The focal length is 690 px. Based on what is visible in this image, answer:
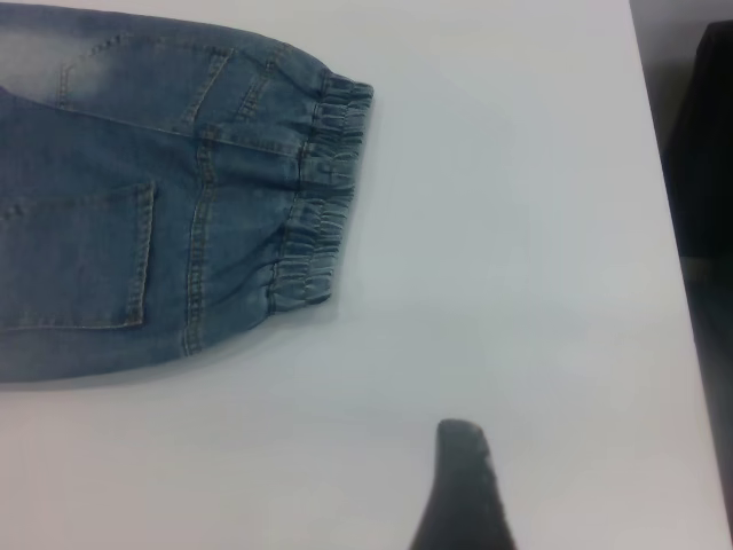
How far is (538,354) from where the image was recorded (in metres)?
0.450

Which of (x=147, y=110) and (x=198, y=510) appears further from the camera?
(x=147, y=110)

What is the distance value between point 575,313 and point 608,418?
74 millimetres

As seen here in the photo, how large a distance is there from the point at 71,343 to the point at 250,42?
304 mm

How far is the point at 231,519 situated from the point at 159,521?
1.61 inches

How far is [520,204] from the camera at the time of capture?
51.5 centimetres

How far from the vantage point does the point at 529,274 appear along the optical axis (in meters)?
0.482

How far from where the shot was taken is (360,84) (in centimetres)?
58.0

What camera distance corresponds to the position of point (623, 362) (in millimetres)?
447

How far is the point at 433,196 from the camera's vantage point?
52.0 cm

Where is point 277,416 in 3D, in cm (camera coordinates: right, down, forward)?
(-5.1, 8.4, 43.0)

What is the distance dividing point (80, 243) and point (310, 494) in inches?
9.53

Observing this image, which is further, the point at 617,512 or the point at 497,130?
the point at 497,130

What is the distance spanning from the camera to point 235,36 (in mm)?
613

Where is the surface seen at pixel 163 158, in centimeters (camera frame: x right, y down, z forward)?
(-15.0, -9.3, 53.3)

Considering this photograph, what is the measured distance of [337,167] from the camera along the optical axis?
1.730ft

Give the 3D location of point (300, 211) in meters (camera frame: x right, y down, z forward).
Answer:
(-0.043, -0.050, 0.503)

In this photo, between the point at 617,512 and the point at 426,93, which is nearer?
the point at 617,512

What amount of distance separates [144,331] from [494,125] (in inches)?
12.22

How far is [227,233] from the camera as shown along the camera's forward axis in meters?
0.491

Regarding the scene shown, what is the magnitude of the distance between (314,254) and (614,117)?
10.74 inches
